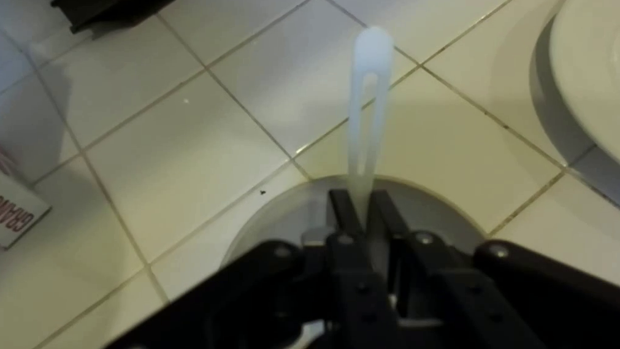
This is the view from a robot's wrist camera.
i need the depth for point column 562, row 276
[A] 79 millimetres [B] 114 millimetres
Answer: [B] 114 millimetres
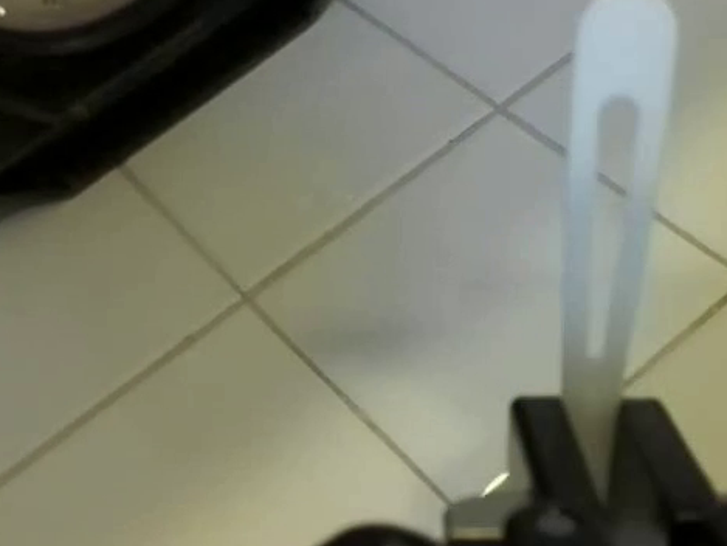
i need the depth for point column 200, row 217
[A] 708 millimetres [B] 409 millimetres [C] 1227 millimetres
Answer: [B] 409 millimetres
